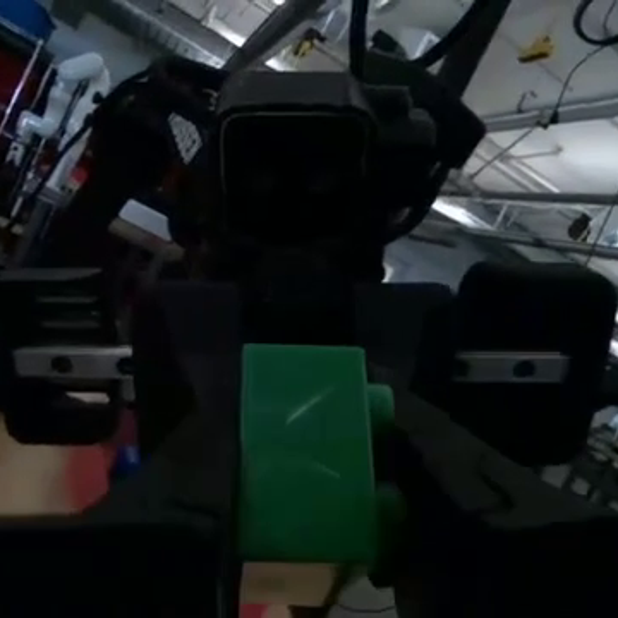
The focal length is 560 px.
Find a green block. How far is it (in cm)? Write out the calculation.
Pixel: (309, 508)
Edges: (306, 562), (314, 348)
Span in pixels = √((314 - 306)² + (562 - 348)²) = 214 px
Actual span ≈ 3.2 cm
Distance from the camera = focal length · actual span / span in pixels = 560 · 3.2 / 214 = 8.4 cm
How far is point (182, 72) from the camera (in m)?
0.436
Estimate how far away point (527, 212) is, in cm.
479.6
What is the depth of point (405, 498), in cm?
8.1
